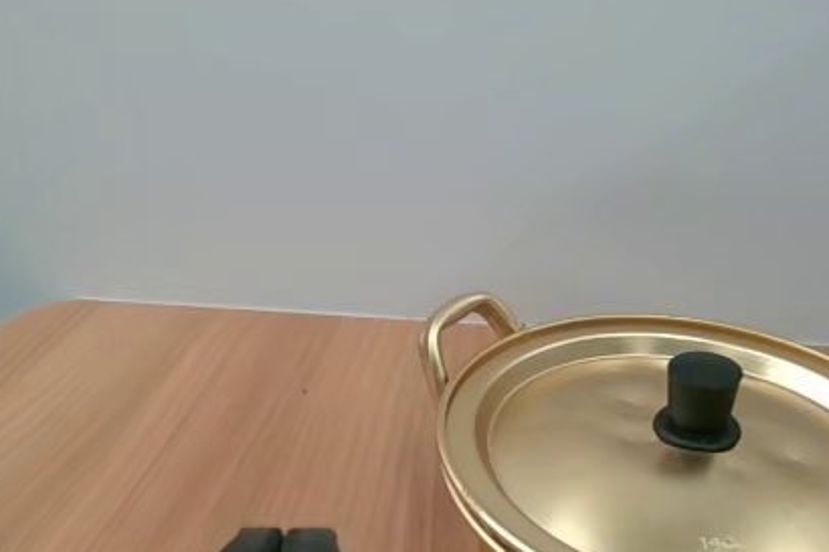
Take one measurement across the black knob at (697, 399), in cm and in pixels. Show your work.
Physical span ~ 3.1 cm
Opposite edges: (697, 352), (697, 449)
Span in the image = 449 - 352 = 97 px
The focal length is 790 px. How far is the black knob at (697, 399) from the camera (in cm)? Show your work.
Distance from the camera = focal length * physical span / span in the image = 790 * 3.1 / 97 = 25.2 cm
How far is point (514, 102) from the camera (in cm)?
42.2
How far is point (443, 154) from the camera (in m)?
0.445
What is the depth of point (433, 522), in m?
0.338
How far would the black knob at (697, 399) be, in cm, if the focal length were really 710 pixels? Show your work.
Distance from the camera = focal length * physical span / span in the image = 710 * 3.1 / 97 = 22.7 cm
